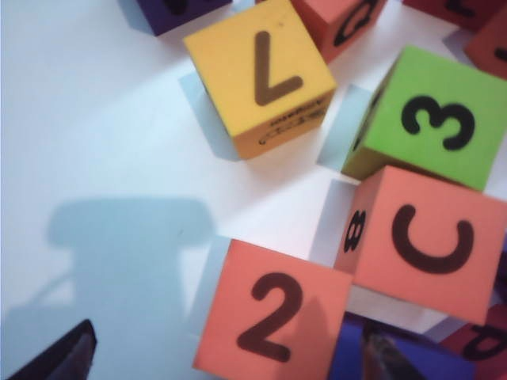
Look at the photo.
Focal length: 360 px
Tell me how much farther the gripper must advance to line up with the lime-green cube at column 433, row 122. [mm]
79 millimeters.
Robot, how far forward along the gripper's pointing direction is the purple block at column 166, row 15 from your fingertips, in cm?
15.6 centimeters more.
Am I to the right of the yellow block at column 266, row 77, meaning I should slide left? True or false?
False
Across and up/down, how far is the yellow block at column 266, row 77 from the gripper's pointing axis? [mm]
The alignment correction needed for the yellow block at column 266, row 77 in the tool frame is 11 millimeters right and 47 millimeters up.
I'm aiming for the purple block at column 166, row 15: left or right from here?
That's left.
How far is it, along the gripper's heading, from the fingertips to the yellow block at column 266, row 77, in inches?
3.7 inches or so.
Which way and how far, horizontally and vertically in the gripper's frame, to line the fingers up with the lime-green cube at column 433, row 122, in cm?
It's 7.9 centimeters right and 3.2 centimeters up in the gripper's frame.
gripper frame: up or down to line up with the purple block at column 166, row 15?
To aim directly at the purple block at column 166, row 15, the end effector must shift, in its own frame, up.
